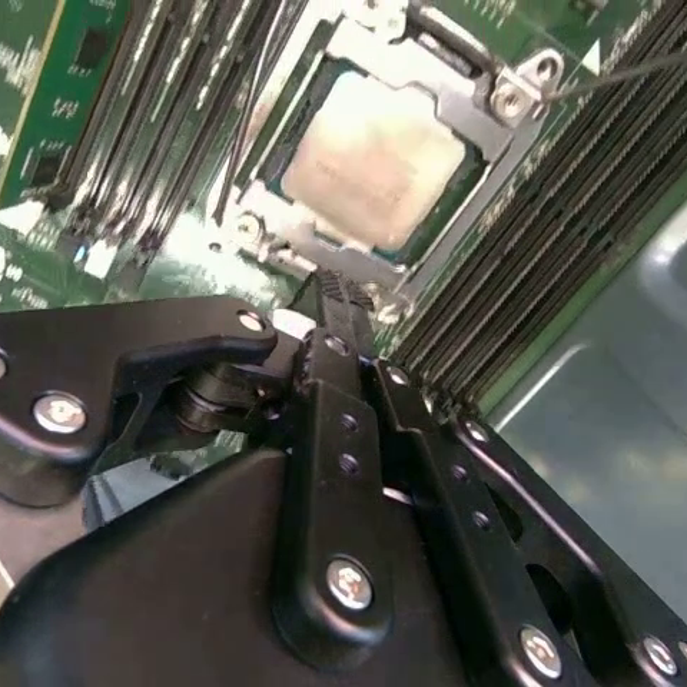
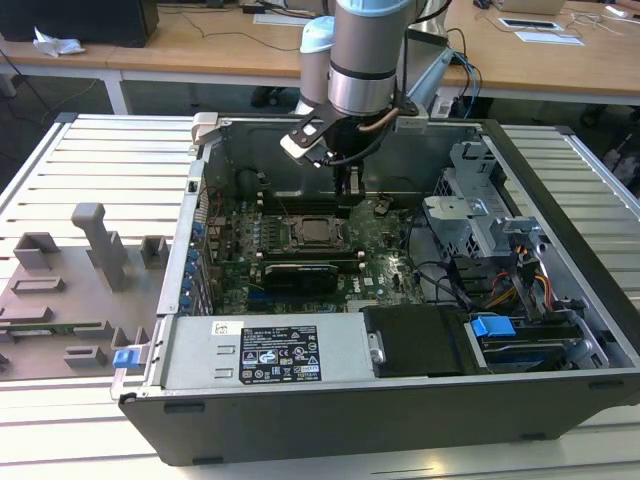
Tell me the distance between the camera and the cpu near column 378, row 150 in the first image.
16.2 cm
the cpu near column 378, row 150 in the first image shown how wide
4.3 cm
